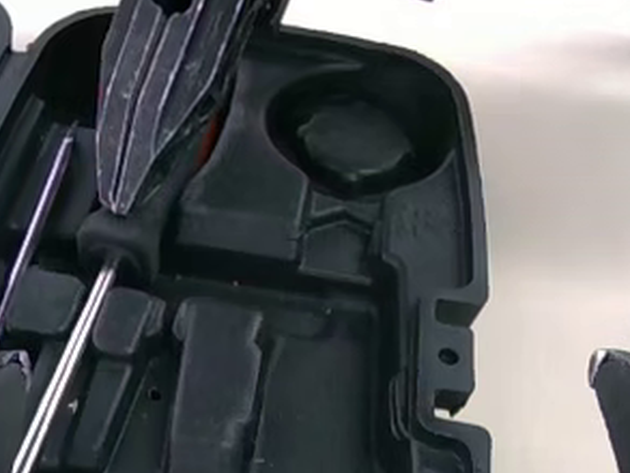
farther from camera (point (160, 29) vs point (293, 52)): Point (293, 52)
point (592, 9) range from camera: 37cm
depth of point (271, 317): 23cm
